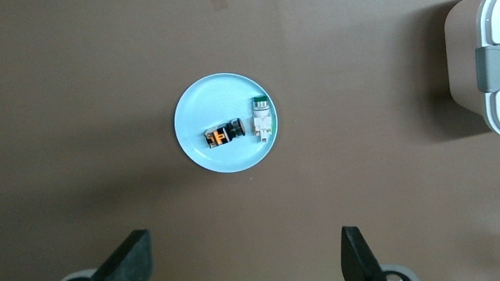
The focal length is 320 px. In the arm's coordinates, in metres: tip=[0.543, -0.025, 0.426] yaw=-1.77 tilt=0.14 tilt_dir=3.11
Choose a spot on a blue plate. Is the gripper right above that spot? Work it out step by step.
Blue plate: pixel (217, 99)
Spot straight below the gripper: (257, 93)
Error right in the picture ≈ -0.072 m
Error up in the picture ≈ -0.008 m
Picture right, in the arm's axes = (cos(yaw), sin(yaw)) = (cos(-1.77), sin(-1.77)) = (-0.198, -0.980)
Picture up, in the arm's axes = (-sin(yaw), cos(yaw)) = (0.980, -0.198)
Move = error right · picture right + error up · picture up = -0.072 · (-0.198, -0.980) + (-0.008) · (0.980, -0.198) = (0.006, 0.072) m
New position = tip + move = (0.543, -0.025) + (0.006, 0.072) = (0.549, 0.047) m
Length of the move = √(0.006² + 0.072²) = 0.072 m
Lined up (within 0.02 m)? 0.072 ≥ 0.02, so no
